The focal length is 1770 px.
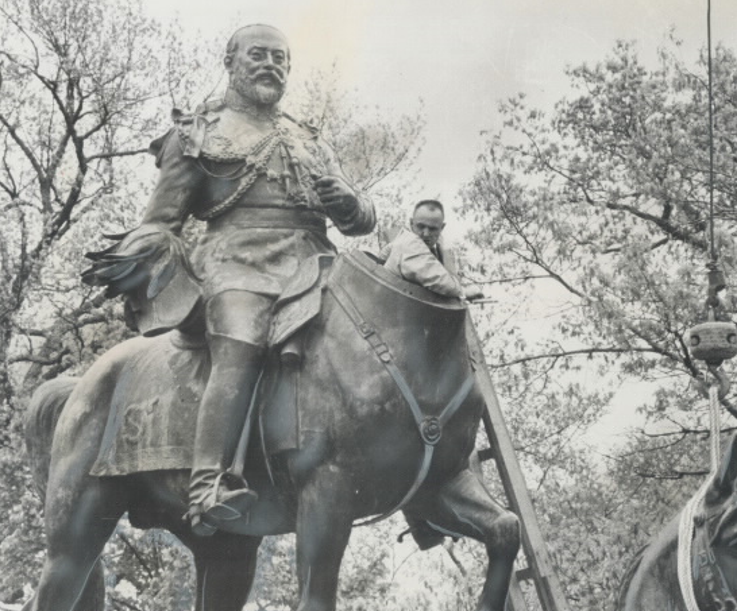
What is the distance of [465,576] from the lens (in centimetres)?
1795

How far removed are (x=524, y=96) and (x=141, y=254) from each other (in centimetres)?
1231

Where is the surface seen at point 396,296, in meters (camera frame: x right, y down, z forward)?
(0.11, -0.04, 6.96)

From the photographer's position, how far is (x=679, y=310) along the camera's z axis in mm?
17130

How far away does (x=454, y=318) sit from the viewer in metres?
6.87

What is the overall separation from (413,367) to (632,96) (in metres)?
12.4

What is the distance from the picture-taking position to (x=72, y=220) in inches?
766

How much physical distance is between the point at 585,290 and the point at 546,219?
0.96 meters

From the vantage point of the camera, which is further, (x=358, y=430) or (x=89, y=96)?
(x=89, y=96)

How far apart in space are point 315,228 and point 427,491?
1.32 m

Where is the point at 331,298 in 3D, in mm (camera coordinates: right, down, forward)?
(-150, -27, 7164)

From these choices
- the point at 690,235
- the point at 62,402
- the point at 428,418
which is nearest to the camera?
the point at 428,418

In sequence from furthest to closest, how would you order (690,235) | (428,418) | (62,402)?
(690,235) > (62,402) > (428,418)

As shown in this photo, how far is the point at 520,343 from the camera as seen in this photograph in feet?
61.7

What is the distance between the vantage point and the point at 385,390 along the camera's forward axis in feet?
22.5

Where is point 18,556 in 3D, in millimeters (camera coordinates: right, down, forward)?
(-3465, 2484, 17531)

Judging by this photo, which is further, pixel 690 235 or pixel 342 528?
pixel 690 235

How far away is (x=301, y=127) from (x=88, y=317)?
11.2m

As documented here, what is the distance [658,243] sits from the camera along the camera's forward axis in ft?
59.5

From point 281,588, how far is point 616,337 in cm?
418

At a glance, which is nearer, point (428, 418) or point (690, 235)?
point (428, 418)

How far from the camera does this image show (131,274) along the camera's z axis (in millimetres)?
7411

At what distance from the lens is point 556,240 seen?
18.7 metres
